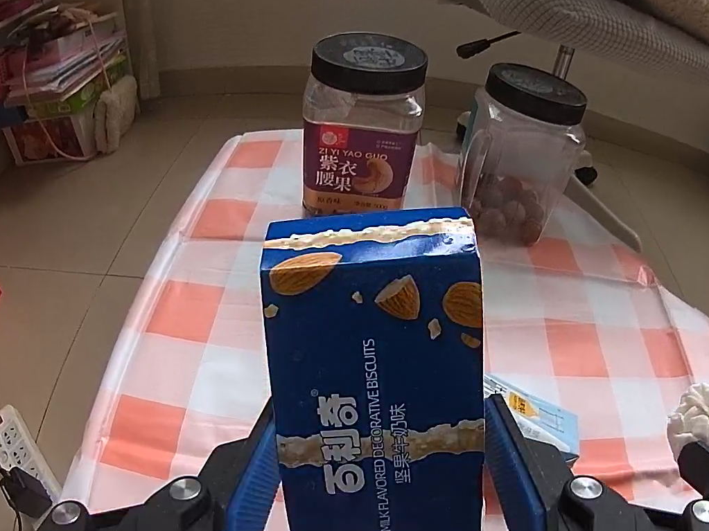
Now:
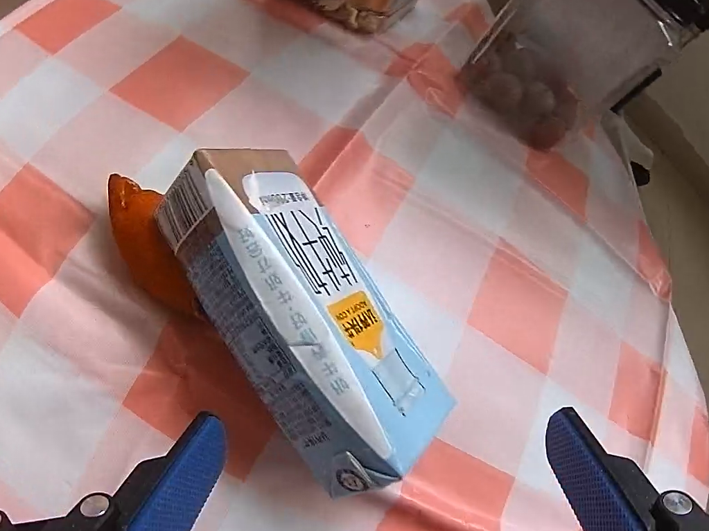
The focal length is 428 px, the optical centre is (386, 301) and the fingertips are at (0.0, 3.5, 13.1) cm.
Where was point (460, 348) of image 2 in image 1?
[560, 390]
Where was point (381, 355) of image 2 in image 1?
[538, 414]
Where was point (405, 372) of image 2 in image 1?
[551, 416]
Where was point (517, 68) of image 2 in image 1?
[492, 200]
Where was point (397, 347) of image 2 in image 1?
[540, 407]
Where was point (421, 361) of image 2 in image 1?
[551, 406]
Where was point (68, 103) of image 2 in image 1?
[252, 372]
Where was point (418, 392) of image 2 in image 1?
[561, 420]
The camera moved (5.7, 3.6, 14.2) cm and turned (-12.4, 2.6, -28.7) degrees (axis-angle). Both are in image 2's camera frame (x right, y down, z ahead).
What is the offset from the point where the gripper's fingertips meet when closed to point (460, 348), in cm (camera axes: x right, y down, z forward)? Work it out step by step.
Same point in image 1: (560, 390)
Lens distortion: too large to triangulate
Estimated depth ≈ 19.9 cm
Right of the camera = (x - centre x) × depth / focal length = (460 - 386) × 19.9 / 428 = 3.4 cm
Down from the camera = (y - centre y) × depth / focal length = (348 - 301) × 19.9 / 428 = 2.2 cm
From the fingertips = (right, down, depth) - fingertips = (3.4, 2.2, 19.9) - (0.0, 3.5, 13.1) = (3.4, -1.3, 6.8) cm
Between the fingers? no
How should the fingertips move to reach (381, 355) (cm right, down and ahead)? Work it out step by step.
Same point in image 1: (538, 414)
Lens distortion: too large to triangulate
Estimated depth ≈ 13.6 cm
Right of the camera = (x - centre x) × depth / focal length = (381 - 386) × 13.6 / 428 = -0.2 cm
Down from the camera = (y - centre y) × depth / focal length = (355 - 301) × 13.6 / 428 = 1.7 cm
From the fingertips = (right, down, depth) - fingertips = (-0.2, 1.7, 13.6) - (0.0, 3.5, 13.1) = (-0.2, -1.8, 0.5) cm
Between the fingers? maybe
